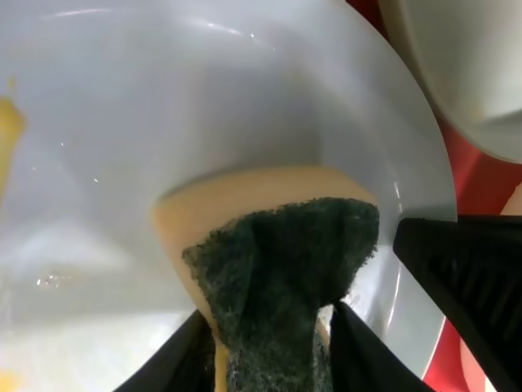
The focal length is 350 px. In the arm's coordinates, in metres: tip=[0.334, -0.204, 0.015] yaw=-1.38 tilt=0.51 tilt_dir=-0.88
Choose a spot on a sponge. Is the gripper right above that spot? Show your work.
Sponge: pixel (286, 255)
Where the gripper would land: (273, 322)
Error right in the picture ≈ -0.002 m
Error up in the picture ≈ 0.023 m
Picture right, in the arm's axes = (cos(yaw), sin(yaw)) = (cos(-1.38), sin(-1.38)) = (0.190, -0.982)
Picture up, in the arm's axes = (-sin(yaw), cos(yaw)) = (0.982, 0.190)
Move = error right × picture right + error up × picture up = -0.002 × (0.190, -0.982) + 0.023 × (0.982, 0.190) = (0.022, 0.006) m
Goal = tip + move = (0.334, -0.204) + (0.022, 0.006) = (0.356, -0.198) m
Length of the move = √(0.022² + 0.006²) = 0.023 m
Lined up (within 0.02 m)? 0.023 ≥ 0.02, so no
